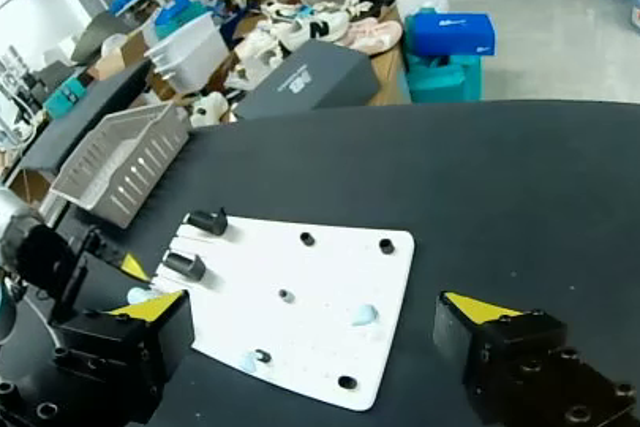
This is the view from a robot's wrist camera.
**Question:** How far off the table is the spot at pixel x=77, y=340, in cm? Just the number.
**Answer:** 22.2

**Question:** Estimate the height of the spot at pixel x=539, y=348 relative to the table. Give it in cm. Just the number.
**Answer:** 18.1

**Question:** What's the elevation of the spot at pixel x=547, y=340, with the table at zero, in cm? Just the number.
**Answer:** 18.0

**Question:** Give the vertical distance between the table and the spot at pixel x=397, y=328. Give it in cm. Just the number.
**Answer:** 0.0

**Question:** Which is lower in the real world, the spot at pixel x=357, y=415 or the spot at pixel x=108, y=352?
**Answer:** spot at pixel x=357, y=415

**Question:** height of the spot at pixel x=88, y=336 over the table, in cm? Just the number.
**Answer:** 22.2

